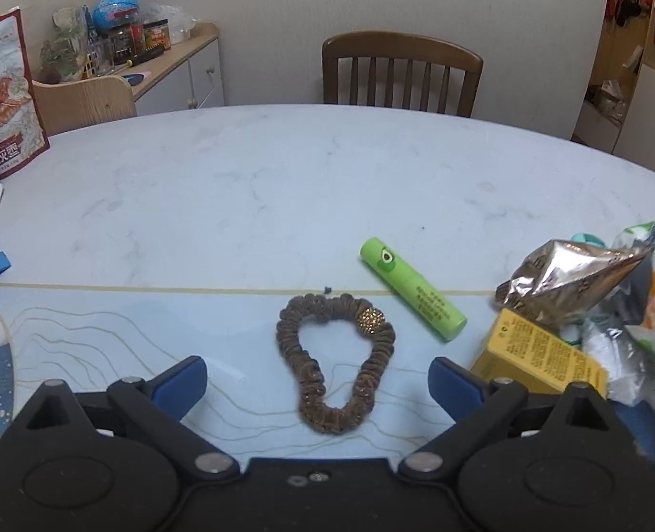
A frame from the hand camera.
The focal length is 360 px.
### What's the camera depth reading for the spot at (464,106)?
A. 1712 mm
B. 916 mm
B

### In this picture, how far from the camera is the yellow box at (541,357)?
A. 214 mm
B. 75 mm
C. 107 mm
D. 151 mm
D

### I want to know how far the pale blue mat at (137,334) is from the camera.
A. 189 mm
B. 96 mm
A

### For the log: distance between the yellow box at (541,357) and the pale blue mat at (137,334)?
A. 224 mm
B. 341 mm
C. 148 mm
A

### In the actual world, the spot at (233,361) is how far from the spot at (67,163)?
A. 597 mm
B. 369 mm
B

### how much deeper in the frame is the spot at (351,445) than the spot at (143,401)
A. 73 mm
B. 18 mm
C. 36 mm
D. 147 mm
A

